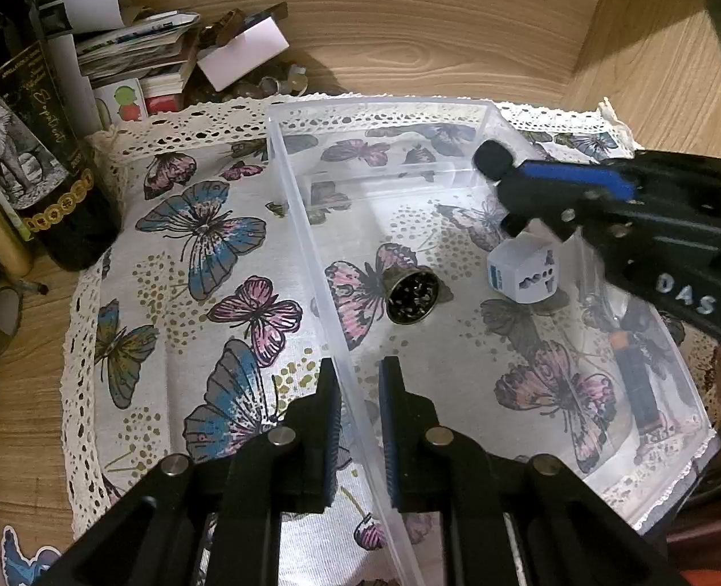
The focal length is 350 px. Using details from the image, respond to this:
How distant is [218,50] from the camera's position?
21.0 cm

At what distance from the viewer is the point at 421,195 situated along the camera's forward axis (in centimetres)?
25.8

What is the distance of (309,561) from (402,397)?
0.326ft

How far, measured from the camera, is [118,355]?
0.537ft

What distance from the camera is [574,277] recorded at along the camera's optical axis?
23.0 centimetres

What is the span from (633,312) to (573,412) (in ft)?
0.340

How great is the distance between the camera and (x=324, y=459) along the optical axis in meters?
0.074

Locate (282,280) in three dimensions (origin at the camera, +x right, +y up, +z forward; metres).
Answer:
(-0.045, 0.007, 0.201)

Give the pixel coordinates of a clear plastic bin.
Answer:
(487, 109)

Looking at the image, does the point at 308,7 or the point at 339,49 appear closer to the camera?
the point at 308,7

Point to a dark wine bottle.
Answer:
(19, 141)

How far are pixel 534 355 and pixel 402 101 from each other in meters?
0.178

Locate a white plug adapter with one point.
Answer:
[522, 270]

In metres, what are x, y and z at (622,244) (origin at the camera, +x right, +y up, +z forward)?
(0.088, 0.015, 0.093)

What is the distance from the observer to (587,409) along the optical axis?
174mm

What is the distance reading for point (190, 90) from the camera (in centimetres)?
21.9

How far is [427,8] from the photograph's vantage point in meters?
0.282

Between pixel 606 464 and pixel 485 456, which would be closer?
pixel 485 456

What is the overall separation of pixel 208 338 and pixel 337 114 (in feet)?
0.491

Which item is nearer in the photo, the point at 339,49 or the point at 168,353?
the point at 168,353
